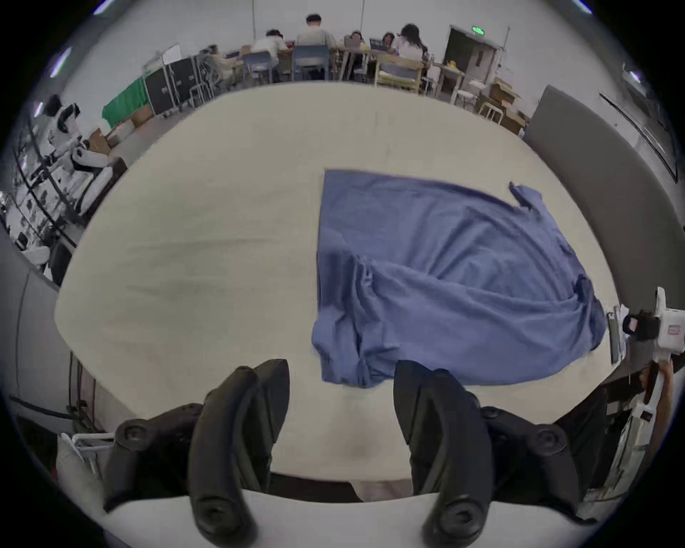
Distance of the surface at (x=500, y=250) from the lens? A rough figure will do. 11 inches
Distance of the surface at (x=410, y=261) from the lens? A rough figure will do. 10 inches
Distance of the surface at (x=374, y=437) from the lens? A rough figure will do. 7 inches
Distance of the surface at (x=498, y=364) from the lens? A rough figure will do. 8 inches
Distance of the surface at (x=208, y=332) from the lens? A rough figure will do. 8 inches
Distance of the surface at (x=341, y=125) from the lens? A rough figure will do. 18 inches
